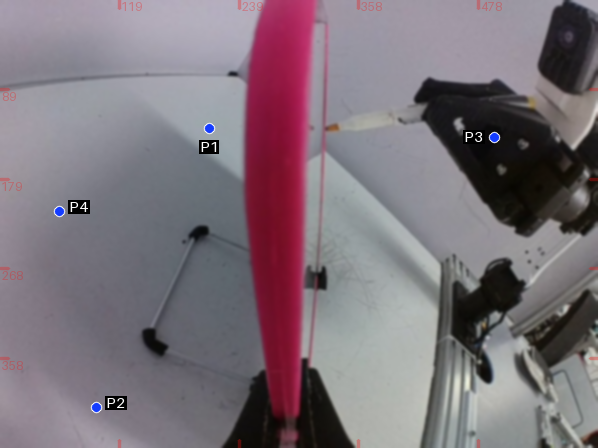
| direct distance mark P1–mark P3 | 0.45 m |
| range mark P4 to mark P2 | 0.18 m |
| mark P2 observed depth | 0.17 m |
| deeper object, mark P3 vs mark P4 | Mark P4 |
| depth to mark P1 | 0.51 m |
